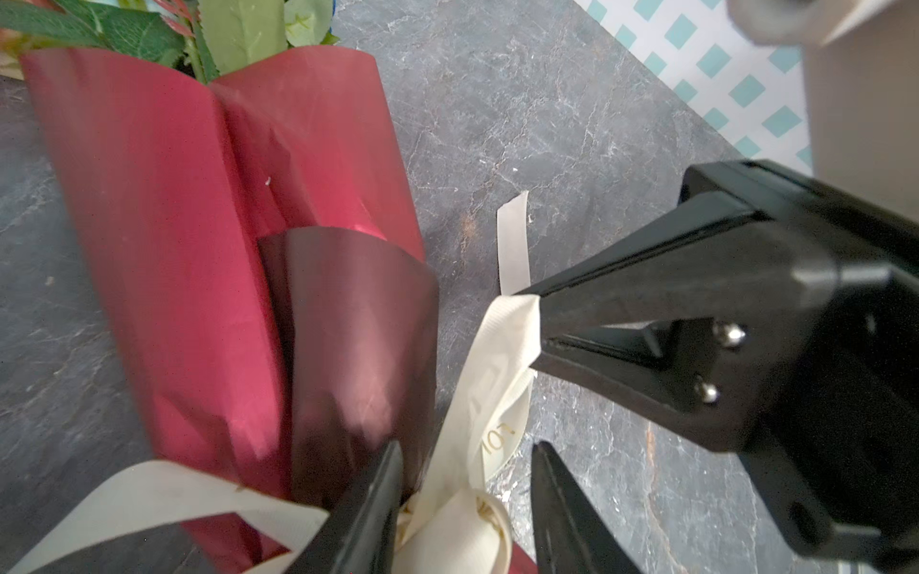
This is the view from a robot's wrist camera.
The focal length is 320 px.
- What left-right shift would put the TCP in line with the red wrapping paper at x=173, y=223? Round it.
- My estimate is 10 centimetres to the left.
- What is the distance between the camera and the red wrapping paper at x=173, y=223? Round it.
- Somewhere near 11 centimetres.
